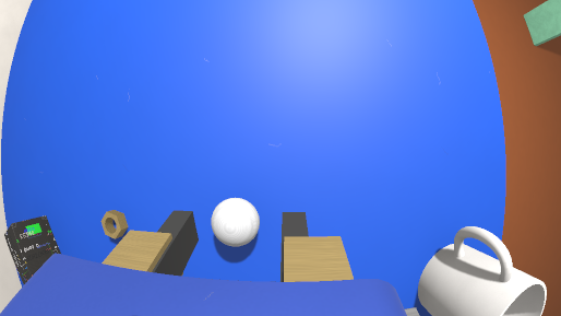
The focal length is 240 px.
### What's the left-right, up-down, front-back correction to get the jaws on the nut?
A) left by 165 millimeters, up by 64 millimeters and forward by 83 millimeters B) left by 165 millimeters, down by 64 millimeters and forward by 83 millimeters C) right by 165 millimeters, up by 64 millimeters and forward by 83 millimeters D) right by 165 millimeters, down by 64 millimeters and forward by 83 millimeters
B

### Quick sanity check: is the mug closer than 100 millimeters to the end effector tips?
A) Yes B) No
B

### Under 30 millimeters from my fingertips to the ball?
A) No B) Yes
A

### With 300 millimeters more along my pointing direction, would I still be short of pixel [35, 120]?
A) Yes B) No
B

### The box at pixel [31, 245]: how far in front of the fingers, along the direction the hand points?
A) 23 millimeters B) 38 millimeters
B

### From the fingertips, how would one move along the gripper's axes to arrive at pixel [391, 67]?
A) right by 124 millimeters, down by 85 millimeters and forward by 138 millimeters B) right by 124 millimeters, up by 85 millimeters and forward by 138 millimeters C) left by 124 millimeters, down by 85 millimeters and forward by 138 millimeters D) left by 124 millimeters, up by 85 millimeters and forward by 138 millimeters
B

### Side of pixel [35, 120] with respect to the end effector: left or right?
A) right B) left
B

